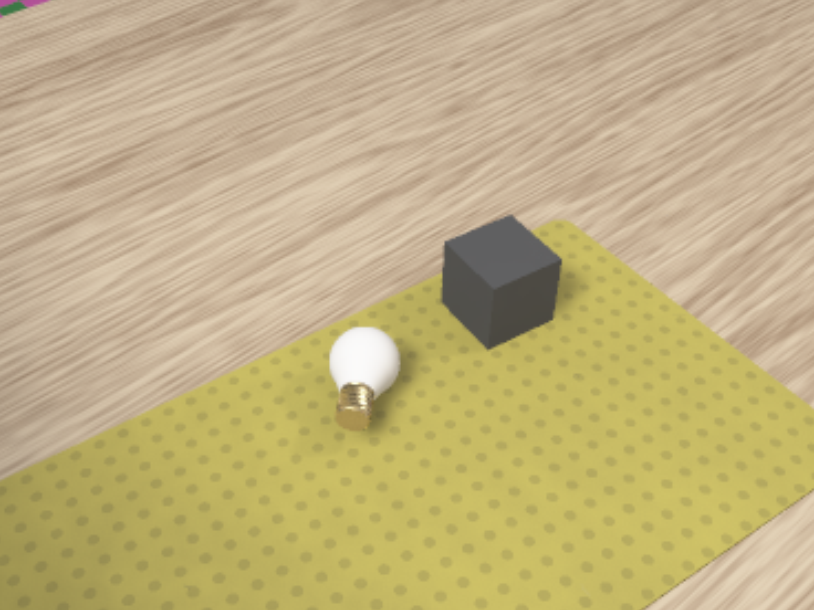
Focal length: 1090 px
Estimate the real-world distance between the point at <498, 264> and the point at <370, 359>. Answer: Roughly 9 centimetres
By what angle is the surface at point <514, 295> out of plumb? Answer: Roughly 1°
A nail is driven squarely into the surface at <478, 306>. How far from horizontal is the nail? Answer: Roughly 0°
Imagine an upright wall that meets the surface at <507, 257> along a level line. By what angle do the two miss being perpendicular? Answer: Roughly 0°
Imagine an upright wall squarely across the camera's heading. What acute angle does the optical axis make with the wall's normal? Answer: Roughly 43°
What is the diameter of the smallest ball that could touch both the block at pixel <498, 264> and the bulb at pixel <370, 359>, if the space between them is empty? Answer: Roughly 5 centimetres
